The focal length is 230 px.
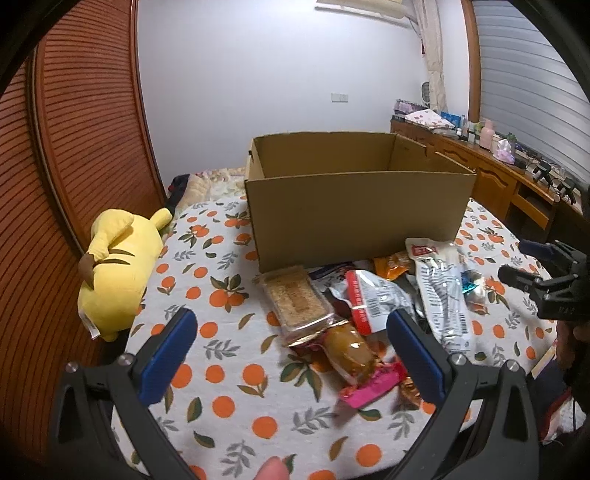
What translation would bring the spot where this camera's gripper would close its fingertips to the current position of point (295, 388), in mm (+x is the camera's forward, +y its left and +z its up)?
(38, -3, -89)

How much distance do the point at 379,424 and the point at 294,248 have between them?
0.205m

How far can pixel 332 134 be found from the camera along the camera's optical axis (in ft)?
1.320

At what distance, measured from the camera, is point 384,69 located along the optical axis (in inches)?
64.72

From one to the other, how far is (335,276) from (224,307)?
5.27 inches

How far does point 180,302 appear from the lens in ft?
0.815

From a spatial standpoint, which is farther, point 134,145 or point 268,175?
point 134,145

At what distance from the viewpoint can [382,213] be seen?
0.245 meters

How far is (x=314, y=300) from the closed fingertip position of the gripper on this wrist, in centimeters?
9.4

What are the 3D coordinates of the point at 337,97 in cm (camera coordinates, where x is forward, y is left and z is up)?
(181.9, -43.7, 141.8)

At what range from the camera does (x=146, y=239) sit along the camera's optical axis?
21.26 inches

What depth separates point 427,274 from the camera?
8.99 inches

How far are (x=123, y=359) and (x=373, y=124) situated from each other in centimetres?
253.6

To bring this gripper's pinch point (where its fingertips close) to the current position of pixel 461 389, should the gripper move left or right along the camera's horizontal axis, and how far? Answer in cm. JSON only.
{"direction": "right", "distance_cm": 5.3}

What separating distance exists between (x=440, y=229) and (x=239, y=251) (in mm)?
296

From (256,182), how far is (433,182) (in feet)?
0.667

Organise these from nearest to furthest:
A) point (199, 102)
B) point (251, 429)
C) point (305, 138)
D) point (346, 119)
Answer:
1. point (251, 429)
2. point (305, 138)
3. point (199, 102)
4. point (346, 119)

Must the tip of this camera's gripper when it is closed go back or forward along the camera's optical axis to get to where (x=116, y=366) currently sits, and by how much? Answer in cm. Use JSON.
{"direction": "back", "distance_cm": 7.7}

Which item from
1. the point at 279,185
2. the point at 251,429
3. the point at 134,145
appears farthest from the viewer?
the point at 134,145

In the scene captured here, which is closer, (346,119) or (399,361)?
(399,361)

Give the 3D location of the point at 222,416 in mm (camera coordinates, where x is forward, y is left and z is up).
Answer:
(145, 60, -146)

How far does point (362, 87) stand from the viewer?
176.8cm

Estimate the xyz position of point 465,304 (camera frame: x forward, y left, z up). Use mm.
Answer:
(216, -217, -74)

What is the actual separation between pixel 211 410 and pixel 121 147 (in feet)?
3.485

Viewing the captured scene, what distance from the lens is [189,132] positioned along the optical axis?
178.1cm

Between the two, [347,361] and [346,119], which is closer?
[347,361]

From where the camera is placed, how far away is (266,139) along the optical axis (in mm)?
394
